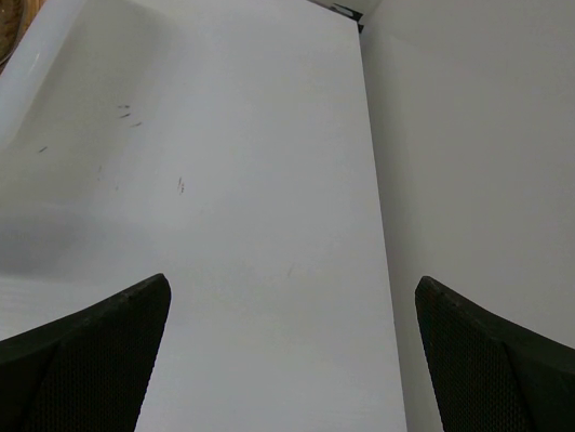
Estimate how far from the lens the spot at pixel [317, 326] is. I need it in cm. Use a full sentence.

The spot at pixel [317, 326] sits 40.1 centimeters from the camera.

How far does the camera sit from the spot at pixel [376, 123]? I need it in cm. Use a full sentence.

The camera is separated from the spot at pixel [376, 123] by 60.2 centimeters.

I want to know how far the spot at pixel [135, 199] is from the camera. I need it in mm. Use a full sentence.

Relative to the camera, the spot at pixel [135, 199] sits at a depth of 386 millimeters.

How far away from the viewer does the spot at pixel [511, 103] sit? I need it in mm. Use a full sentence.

In camera coordinates, the spot at pixel [511, 103] has a depth of 380 millimeters.

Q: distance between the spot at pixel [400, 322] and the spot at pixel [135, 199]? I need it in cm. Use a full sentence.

The actual distance between the spot at pixel [400, 322] and the spot at pixel [135, 199] is close to 30.0 centimeters.

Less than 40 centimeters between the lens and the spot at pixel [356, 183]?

No.

